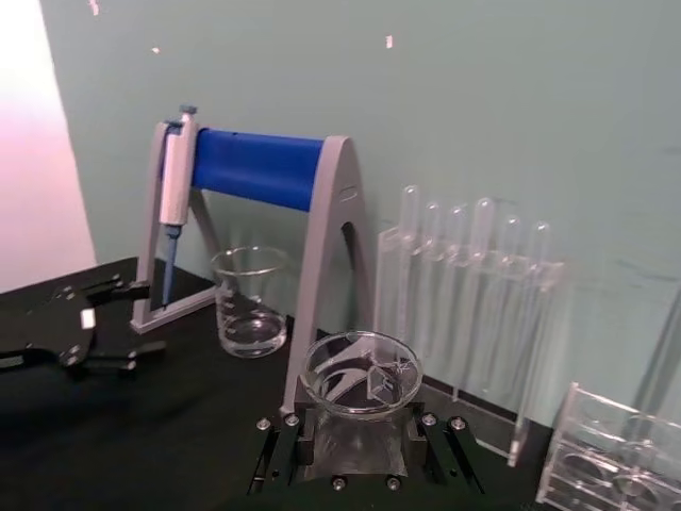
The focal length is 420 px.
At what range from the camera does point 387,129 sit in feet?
1.434

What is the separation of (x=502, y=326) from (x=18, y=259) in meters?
1.002

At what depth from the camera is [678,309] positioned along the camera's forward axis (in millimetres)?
324

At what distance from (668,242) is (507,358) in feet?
0.580

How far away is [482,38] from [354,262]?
9.47 inches

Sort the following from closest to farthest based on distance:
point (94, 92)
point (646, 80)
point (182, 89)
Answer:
point (646, 80) < point (182, 89) < point (94, 92)

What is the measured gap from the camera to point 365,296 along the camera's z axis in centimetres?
47.9

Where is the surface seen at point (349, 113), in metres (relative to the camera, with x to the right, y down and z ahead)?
(0.013, -0.157, 0.460)

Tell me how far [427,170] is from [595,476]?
0.310 meters

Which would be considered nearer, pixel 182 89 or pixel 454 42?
pixel 454 42

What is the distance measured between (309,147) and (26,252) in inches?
33.69

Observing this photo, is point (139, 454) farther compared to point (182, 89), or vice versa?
point (182, 89)

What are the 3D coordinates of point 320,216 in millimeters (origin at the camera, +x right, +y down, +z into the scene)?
(-15, -35, 379)

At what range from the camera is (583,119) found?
0.326 metres

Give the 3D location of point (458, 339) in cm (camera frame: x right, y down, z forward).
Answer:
(13.0, 9.0, 45.3)

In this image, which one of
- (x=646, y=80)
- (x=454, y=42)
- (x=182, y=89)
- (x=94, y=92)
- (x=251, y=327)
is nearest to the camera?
(x=646, y=80)

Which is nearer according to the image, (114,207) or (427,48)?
(427,48)

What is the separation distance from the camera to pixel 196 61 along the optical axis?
0.594 meters

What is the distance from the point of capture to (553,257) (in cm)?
37.0

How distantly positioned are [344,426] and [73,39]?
94.7cm

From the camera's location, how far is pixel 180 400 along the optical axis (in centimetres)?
43.9

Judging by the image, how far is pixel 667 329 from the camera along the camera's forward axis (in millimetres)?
332

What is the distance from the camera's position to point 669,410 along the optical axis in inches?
13.64
